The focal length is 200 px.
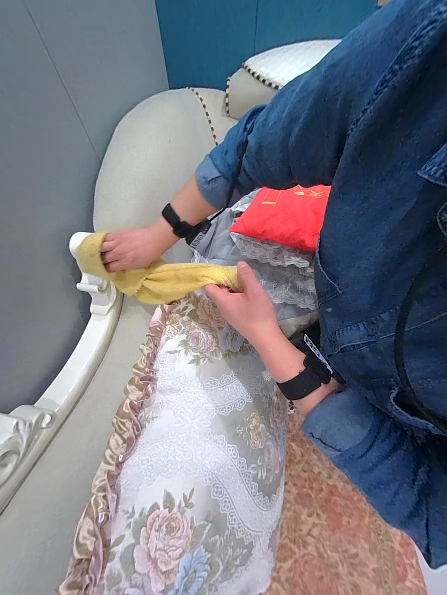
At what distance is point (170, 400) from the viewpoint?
14.39 inches

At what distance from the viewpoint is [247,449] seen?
1.231ft

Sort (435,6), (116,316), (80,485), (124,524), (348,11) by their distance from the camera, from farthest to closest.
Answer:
(348,11) > (116,316) > (80,485) > (124,524) > (435,6)

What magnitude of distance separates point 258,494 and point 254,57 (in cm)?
117.8

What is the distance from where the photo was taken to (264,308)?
25.4 centimetres

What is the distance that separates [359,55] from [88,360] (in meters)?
0.616

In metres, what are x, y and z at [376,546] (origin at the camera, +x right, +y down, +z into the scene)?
(0.387, 0.632, 0.513)

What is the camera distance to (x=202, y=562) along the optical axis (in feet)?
0.977

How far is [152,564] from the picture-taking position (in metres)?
0.274

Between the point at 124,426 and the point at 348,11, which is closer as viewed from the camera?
the point at 124,426

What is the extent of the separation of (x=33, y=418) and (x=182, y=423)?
25.5 centimetres

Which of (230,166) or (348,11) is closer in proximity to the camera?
(230,166)

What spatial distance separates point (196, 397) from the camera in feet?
1.213

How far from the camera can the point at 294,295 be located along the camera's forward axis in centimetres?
59.0

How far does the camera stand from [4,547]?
0.286m

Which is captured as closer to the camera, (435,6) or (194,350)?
(435,6)

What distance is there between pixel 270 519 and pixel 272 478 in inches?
2.64

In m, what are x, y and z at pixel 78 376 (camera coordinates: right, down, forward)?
(-0.316, 0.173, 0.443)

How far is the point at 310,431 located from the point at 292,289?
0.415 metres

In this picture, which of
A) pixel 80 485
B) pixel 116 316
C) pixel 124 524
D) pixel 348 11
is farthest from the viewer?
pixel 348 11

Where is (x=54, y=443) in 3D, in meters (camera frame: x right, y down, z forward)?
(-0.310, 0.268, 0.372)

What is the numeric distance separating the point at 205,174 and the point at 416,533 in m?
0.498

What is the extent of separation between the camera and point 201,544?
299 mm
